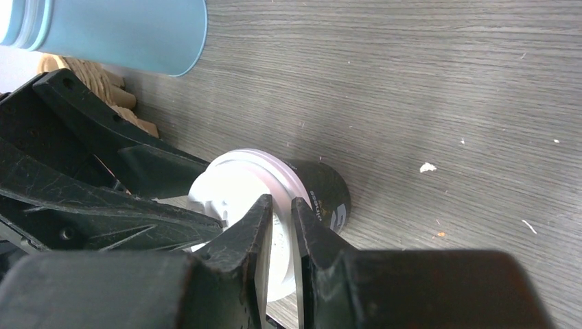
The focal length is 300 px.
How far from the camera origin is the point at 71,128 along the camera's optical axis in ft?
0.59

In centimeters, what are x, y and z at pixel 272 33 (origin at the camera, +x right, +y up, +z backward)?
(-1.3, 12.0, -26.4)

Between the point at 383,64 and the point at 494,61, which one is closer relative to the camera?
the point at 494,61

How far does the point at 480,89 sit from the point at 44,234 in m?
0.26

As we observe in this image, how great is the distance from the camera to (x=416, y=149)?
0.676ft

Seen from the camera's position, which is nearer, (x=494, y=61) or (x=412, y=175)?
(x=494, y=61)

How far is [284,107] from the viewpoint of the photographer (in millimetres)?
266

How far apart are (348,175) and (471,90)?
0.10 meters

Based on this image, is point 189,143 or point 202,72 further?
point 189,143

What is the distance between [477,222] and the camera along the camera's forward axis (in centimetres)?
19.0

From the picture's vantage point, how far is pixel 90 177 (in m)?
0.19

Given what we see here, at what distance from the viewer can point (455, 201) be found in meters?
0.20

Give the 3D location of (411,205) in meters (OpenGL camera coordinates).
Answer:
(0.089, -0.027, -0.212)

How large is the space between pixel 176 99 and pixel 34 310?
355 millimetres

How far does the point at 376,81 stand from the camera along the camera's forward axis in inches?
8.54

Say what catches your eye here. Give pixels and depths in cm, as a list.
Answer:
- lid (234, 178): 16.0 cm

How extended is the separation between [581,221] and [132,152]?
0.26m

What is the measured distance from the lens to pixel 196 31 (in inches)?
12.01
